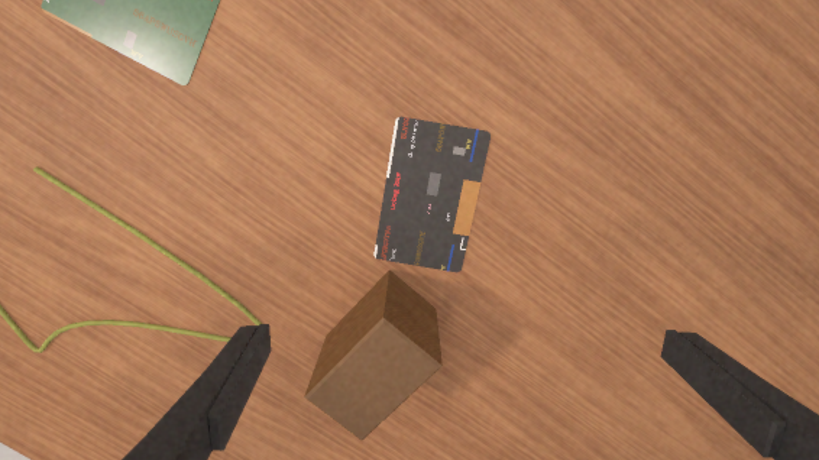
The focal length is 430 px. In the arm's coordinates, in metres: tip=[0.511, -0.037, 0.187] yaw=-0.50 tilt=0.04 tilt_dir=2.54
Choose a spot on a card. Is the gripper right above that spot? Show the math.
Card: at (430, 193)
Going straight down, the gripper lands at: (435, 197)
Error right in the image ≈ -0.002 m
Error up in the image ≈ 0.002 m
Image right, in the arm's axes = (cos(yaw), sin(yaw)) = (cos(-0.50), sin(-0.50)) = (0.878, -0.479)
Image up, in the arm's axes = (-sin(yaw), cos(yaw)) = (0.479, 0.878)
Move = error right × image right + error up × image up = -0.002 × (0.878, -0.479) + 0.002 × (0.479, 0.878) = (-0.001, 0.003) m
Goal = tip + move = (0.511, -0.037) + (-0.001, 0.003) = (0.510, -0.034) m
Distance to move = √((-0.001)² + 0.003²) = 0.003 m
Lined up (within 0.02 m)? 0.003 < 0.02, so yes
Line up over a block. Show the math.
Block: at (376, 356)
Going straight down, the gripper lands at: (435, 197)
Error right in the image ≈ -0.028 m
Error up in the image ≈ -0.065 m
Image right, in the arm's axes = (cos(yaw), sin(yaw)) = (cos(-0.50), sin(-0.50)) = (0.878, -0.479)
Image up, in the arm's axes = (-sin(yaw), cos(yaw)) = (0.479, 0.878)
Move = error right × image right + error up × image up = -0.028 × (0.878, -0.479) + (-0.065) × (0.479, 0.878) = (-0.056, -0.044) m
Goal = tip + move = (0.511, -0.037) + (-0.056, -0.044) = (0.455, -0.081) m
Distance to move = √((-0.056)² + (-0.044)²) = 0.071 m
Lined up already (within 0.02 m)? 0.071 ≥ 0.02, so no
